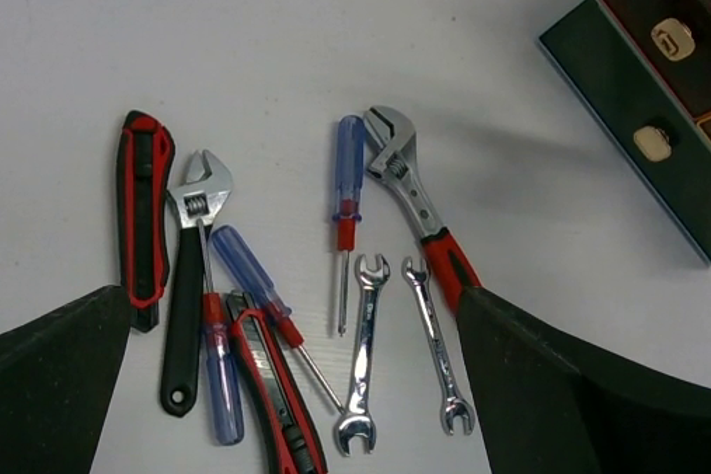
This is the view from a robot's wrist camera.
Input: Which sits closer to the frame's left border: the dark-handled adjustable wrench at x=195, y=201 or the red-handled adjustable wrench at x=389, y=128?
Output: the dark-handled adjustable wrench
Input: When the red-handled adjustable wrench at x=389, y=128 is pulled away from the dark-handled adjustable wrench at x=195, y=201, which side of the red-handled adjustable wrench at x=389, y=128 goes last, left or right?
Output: left
